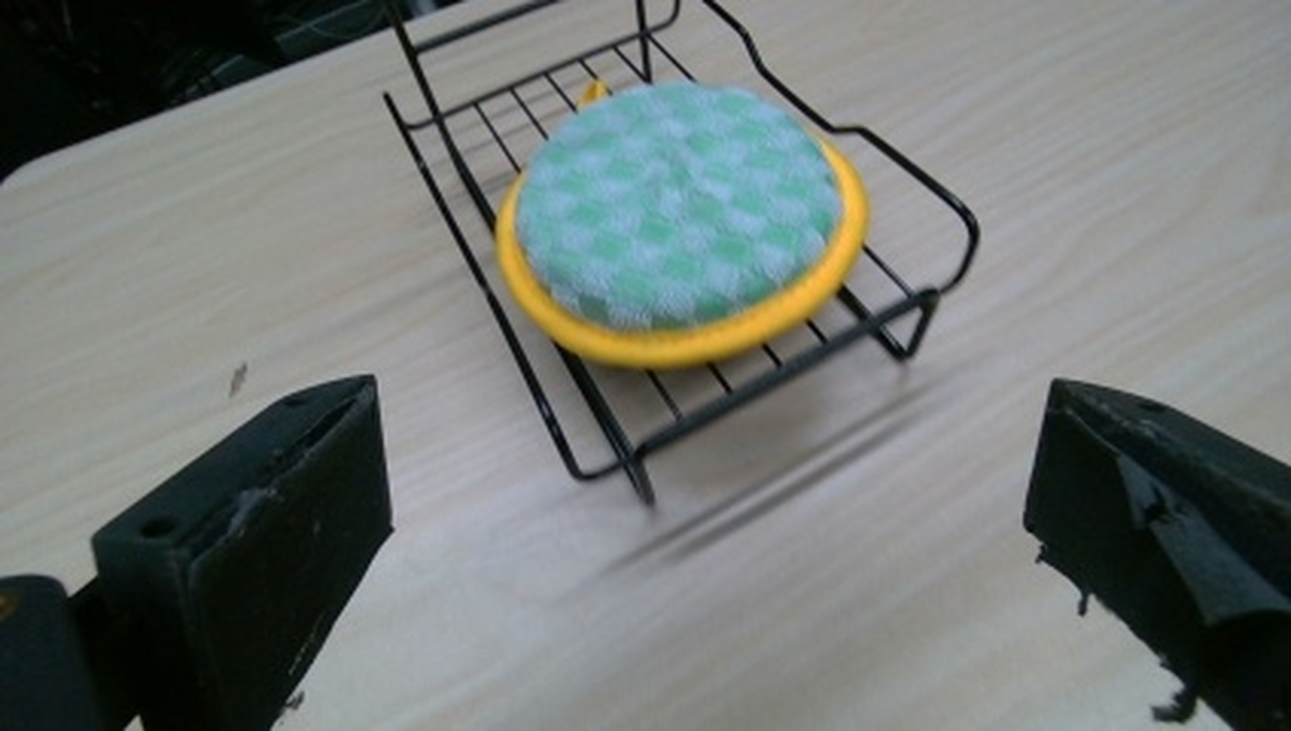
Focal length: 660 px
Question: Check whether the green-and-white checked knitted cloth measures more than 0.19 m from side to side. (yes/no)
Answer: no

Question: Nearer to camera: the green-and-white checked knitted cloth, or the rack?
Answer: Should be the green-and-white checked knitted cloth.

